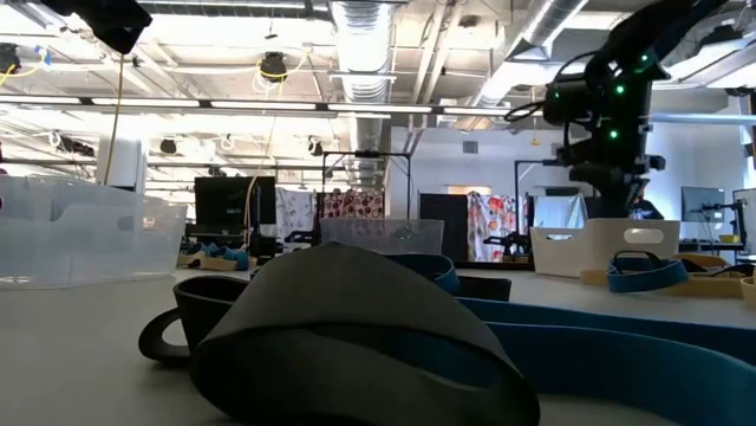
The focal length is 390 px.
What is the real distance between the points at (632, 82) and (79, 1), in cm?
63.2
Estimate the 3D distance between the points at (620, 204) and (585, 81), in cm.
18.2
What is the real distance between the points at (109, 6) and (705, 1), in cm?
66.3
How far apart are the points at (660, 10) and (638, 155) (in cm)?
18.1
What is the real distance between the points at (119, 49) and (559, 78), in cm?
60.2
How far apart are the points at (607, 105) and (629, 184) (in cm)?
11.0
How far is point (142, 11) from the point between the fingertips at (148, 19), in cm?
0.8
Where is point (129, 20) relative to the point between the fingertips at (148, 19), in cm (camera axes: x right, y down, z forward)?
-1.7, 0.3, -0.3
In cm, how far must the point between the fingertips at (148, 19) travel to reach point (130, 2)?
2.0
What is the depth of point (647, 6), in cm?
49.1
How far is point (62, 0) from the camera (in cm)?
36.7
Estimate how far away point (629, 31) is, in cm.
49.7
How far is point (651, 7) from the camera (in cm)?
48.9
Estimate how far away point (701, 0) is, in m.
0.460
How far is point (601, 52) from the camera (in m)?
0.518
